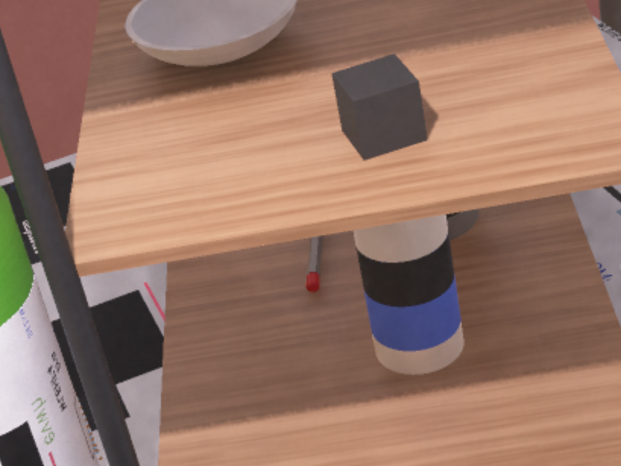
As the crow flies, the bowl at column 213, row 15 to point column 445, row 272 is 17 cm.
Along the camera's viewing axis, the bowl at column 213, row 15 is 71 cm out.
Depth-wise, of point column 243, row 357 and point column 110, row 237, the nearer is point column 110, row 237.
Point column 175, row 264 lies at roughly 84 cm from the camera.
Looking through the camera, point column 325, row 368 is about 74 cm away.
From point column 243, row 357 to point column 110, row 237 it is 20 cm.
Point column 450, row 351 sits 72 cm from the camera.
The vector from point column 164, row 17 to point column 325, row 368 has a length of 19 cm.
